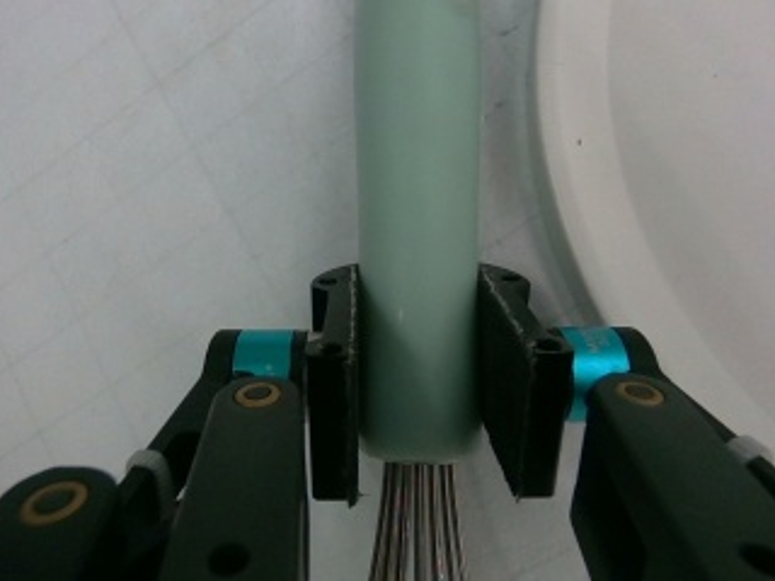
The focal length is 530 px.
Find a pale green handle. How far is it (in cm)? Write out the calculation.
Location: (415, 66)
Edge pixels: (362, 231), (475, 231)
Apparent size = 475 − 362 = 113 px
True size ≈ 1.9 cm
Distance = focal length × true size ÷ apparent size = 530 × 1.9 ÷ 113 = 8.9 cm
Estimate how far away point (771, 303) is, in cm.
8.3
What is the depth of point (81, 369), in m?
0.126
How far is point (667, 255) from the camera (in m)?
0.087
